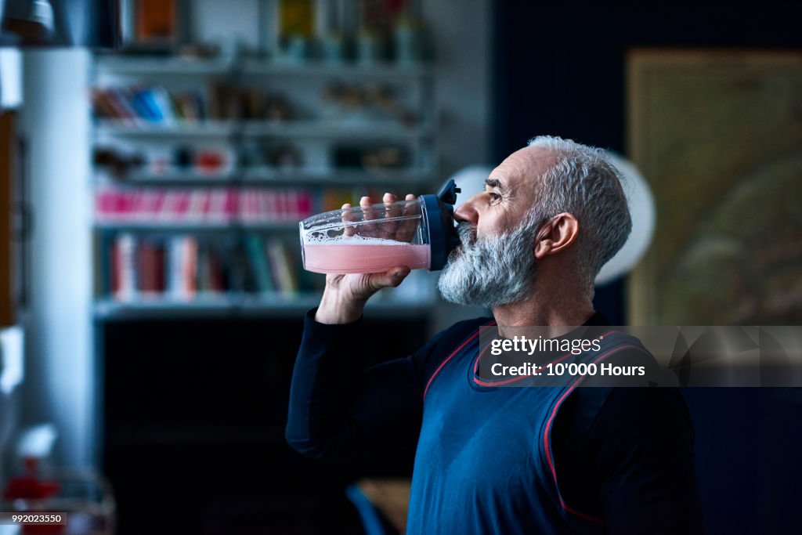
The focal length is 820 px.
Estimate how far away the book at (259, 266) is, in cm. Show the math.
Endpoints: (251, 233), (266, 293)
True span ≈ 33.8 cm
Span in the image = √((266 - 251)² + (293 - 233)²) = 62 px
Depth = focal length × true span / span in the image = 820 × 33.8 / 62 = 447.0 cm
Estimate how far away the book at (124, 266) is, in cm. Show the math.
Endpoints: (124, 232), (124, 299)
True span ≈ 35.8 cm
Span in the image = 299 - 232 = 67 px
Depth = focal length × true span / span in the image = 820 × 35.8 / 67 = 438.1 cm
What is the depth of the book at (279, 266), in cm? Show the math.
Endpoints: (275, 238), (287, 295)
True span ≈ 32.1 cm
Span in the image = √((287 - 275)² + (295 - 238)²) = 58 px
Depth = focal length × true span / span in the image = 820 × 32.1 / 58 = 453.8 cm
